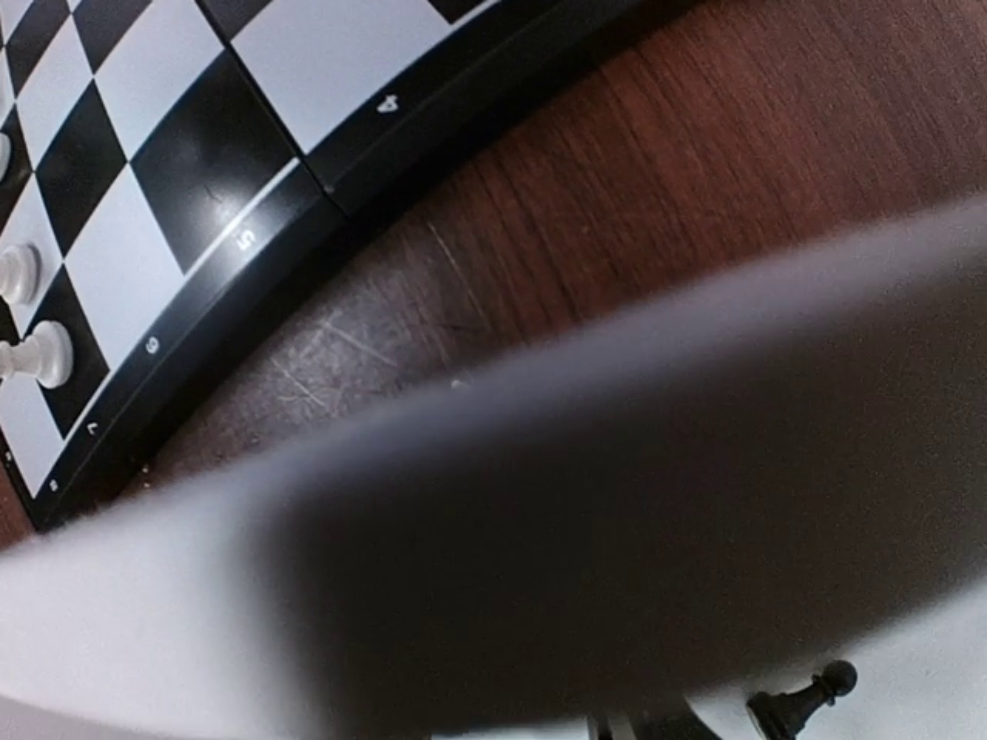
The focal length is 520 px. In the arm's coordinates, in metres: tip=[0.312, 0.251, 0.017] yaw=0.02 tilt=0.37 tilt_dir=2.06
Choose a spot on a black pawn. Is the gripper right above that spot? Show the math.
Black pawn: at (779, 716)
Going straight down, the gripper lands at: (512, 636)
Error right in the image: about 0.057 m
Error up in the image: about -0.017 m
Image right, in the arm's axes = (cos(yaw), sin(yaw)) = (cos(0.02), sin(0.02)) = (1.000, 0.020)
Image up, in the arm's axes = (-sin(yaw), cos(yaw)) = (-0.020, 1.000)
Move = error right * image right + error up * image up = 0.057 * (1.000, 0.020) + (-0.017) * (-0.020, 1.000) = (0.057, -0.016) m
Target = tip + move = (0.312, 0.251) + (0.057, -0.016) = (0.369, 0.235) m
Length of the move = sqrt(0.057^2 + (-0.016)^2) = 0.059 m
Lined up (within 0.02 m)? 0.059 >= 0.02, so no
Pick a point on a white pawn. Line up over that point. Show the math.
White pawn: at (53, 346)
Going straight down, the gripper lands at: (512, 636)
Error right in the image: about -0.102 m
Error up in the image: about 0.062 m
Image right, in the arm's axes = (cos(yaw), sin(yaw)) = (cos(0.02), sin(0.02)) = (1.000, 0.020)
Image up, in the arm's axes = (-sin(yaw), cos(yaw)) = (-0.020, 1.000)
Move = error right * image right + error up * image up = -0.102 * (1.000, 0.020) + 0.062 * (-0.020, 1.000) = (-0.103, 0.060) m
Target = tip + move = (0.312, 0.251) + (-0.103, 0.060) = (0.209, 0.311) m
Length of the move = sqrt((-0.103)^2 + 0.060^2) = 0.119 m
Lined up already (within 0.02 m)? 0.119 >= 0.02, so no
